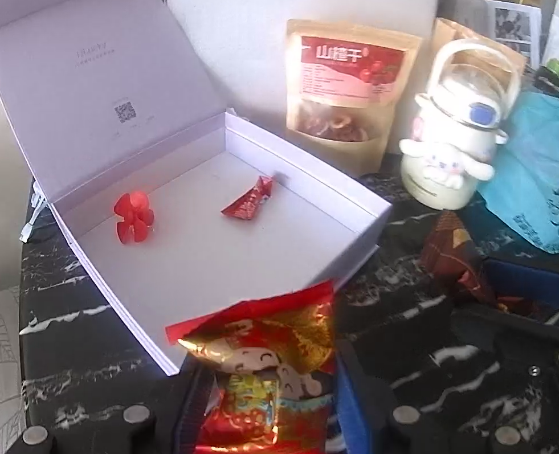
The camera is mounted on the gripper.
**Question:** From this vantage point, how far off is pixel x=301, y=58? Answer in centimeters. Just the number.
**Answer:** 32.4

**Question:** Kindly provide the distance between pixel x=451, y=397 and pixel x=364, y=246. Answer in centimeters. Just the number.
**Answer:** 15.2

**Question:** Does the camera see pixel x=451, y=397 at a greater distance than pixel x=249, y=38? True or false?
**Answer:** false

**Question:** Which is more close to camera, pixel x=364, y=246 or pixel x=194, y=440?
**Answer:** pixel x=194, y=440

